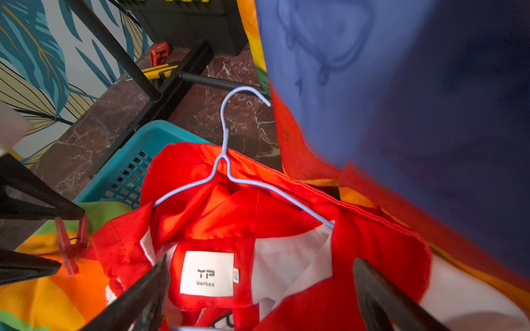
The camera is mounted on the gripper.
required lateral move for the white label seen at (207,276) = left
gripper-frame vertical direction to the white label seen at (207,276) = down
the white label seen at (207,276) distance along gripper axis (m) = 0.035
